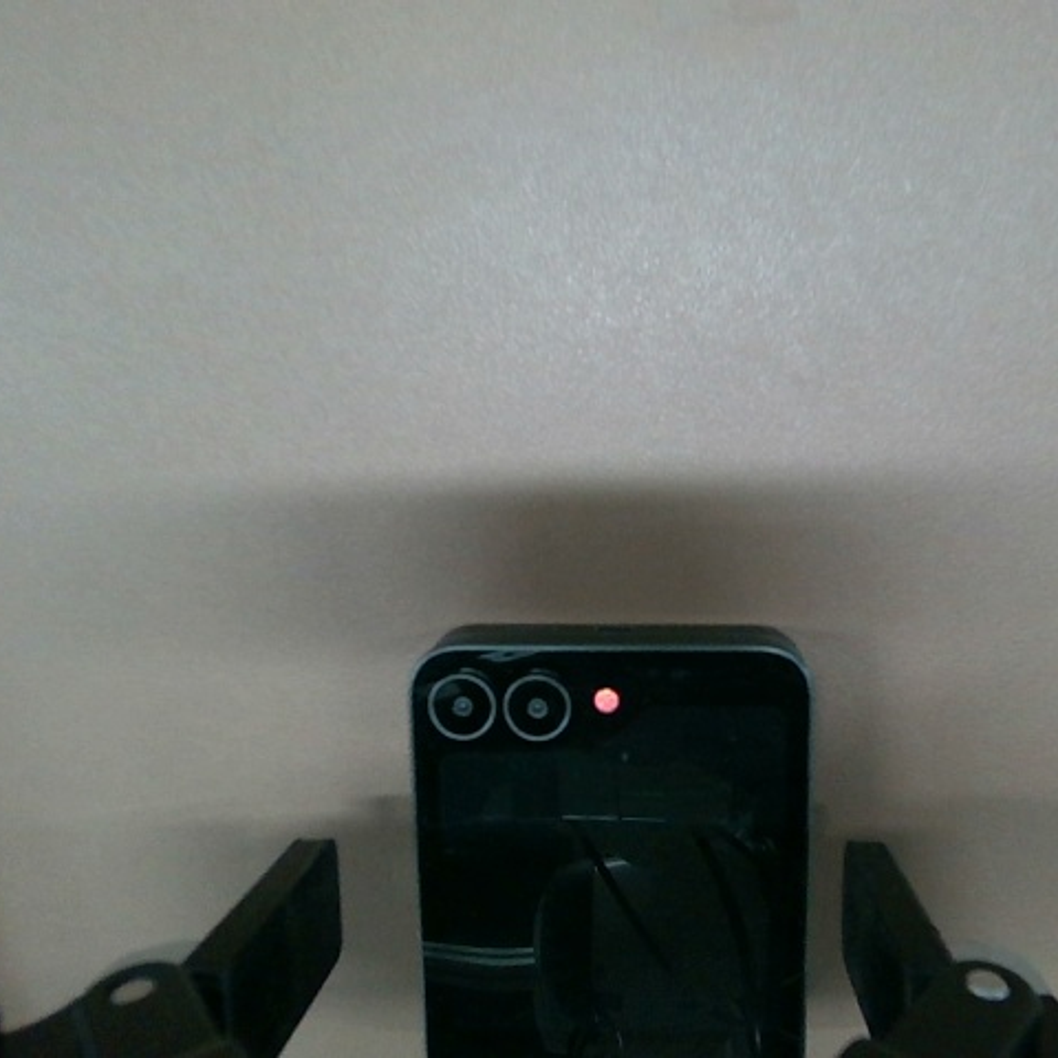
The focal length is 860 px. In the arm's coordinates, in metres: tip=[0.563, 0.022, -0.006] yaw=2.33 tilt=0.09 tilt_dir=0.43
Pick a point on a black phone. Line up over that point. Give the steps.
Black phone: at (611, 772)
Going straight down, the gripper lands at: (592, 861)
Offset right in the image ~ 0.006 m
Offset up in the image ~ 0.027 m
Image right, in the arm's axes = (cos(yaw), sin(yaw)) = (cos(2.33), sin(2.33)) = (-0.688, 0.725)
Image up, in the arm's axes = (-sin(yaw), cos(yaw)) = (-0.725, -0.688)
Move = offset right * image right + offset up * image up = 0.006 * (-0.688, 0.725) + 0.027 * (-0.725, -0.688) = (-0.024, -0.014) m
New position = tip + move = (0.563, 0.022) + (-0.024, -0.014) = (0.539, 0.008) m
Distance to move = sqrt((-0.024)**2 + (-0.014)**2) = 0.028 m
Lined up before moving (within 0.02 m)? 0.028 >= 0.02, so no
